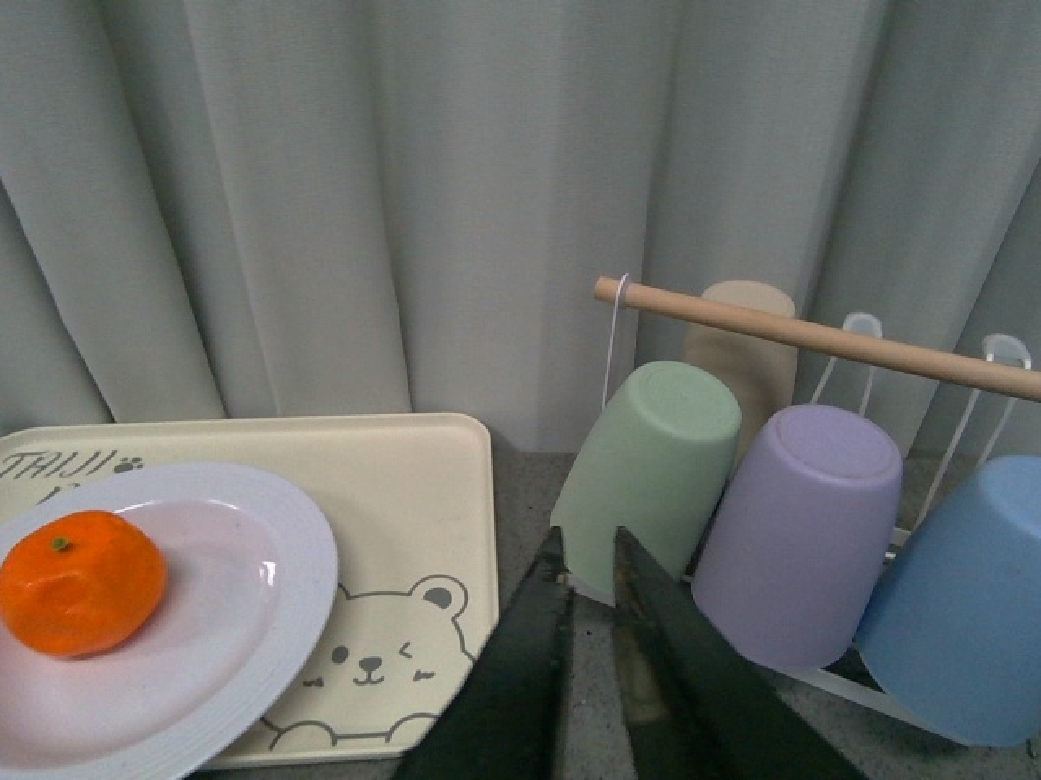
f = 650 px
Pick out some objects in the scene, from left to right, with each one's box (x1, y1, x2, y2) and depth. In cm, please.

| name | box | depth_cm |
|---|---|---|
| white plate | [0, 463, 338, 780] | 39.3 |
| beige bear tray | [0, 414, 499, 767] | 45.4 |
| gray curtain | [0, 0, 1041, 450] | 38.9 |
| green cup | [550, 361, 742, 604] | 27.7 |
| cup drying rack | [594, 275, 1041, 733] | 28.6 |
| purple cup | [691, 405, 903, 671] | 26.1 |
| blue cup | [856, 455, 1041, 748] | 24.8 |

